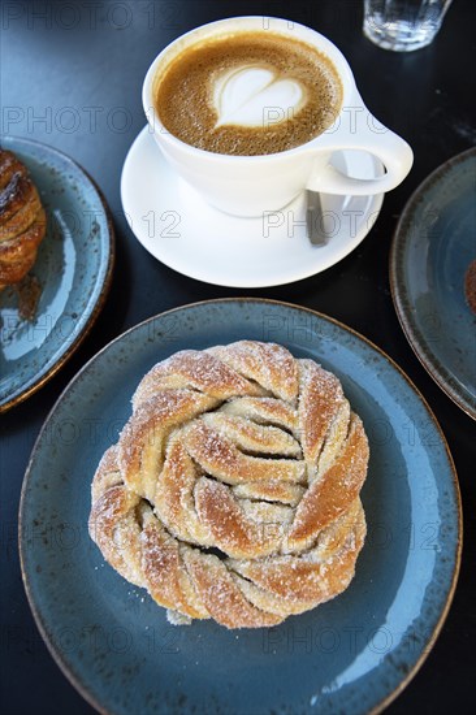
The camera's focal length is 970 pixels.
<question>The white coffee cup less wide than 0.2 m?</question>
<answer>Yes.</answer>
<question>I'd like the distance from the camera to the white coffee cup.</question>
<answer>About 0.446 m.</answer>
<question>I'm about to grab the cup handle. How wide is it?</question>
<answer>About 0.037 m.</answer>
<question>Compute the norm of the vector from the white saucer at (233,235) to the cup handle at (362,142).</question>
<answer>About 0.093 m.</answer>
